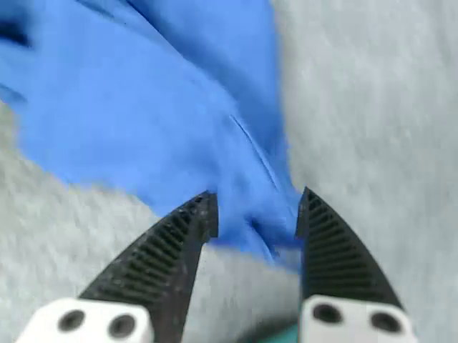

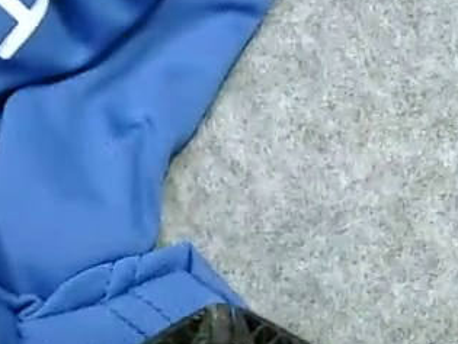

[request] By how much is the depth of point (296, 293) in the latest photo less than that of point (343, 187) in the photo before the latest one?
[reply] 6.7cm
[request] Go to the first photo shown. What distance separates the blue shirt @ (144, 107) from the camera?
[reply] 21.4cm
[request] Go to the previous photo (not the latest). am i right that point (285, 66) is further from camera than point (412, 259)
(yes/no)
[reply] no
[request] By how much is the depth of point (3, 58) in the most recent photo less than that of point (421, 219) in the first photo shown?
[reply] 9.4cm
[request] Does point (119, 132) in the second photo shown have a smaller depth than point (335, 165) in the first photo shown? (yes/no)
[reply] yes
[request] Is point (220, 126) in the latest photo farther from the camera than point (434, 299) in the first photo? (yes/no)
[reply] no
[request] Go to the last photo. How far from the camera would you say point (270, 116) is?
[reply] 18.3cm
